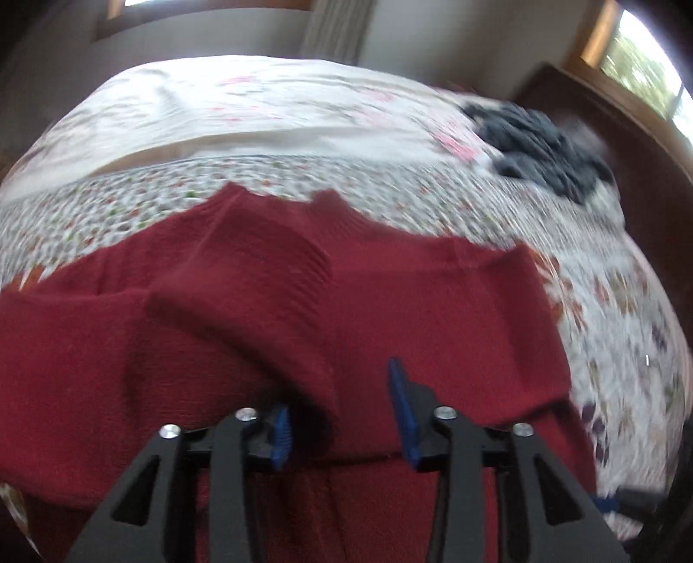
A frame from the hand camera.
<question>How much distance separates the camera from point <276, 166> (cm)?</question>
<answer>28.8 cm</answer>
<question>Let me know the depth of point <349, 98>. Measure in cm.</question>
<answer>52.2 cm</answer>
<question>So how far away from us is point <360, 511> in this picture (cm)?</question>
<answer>10.7 cm</answer>
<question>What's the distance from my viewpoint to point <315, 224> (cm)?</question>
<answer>23.4 cm</answer>
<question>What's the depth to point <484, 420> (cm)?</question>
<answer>15.6 cm</answer>
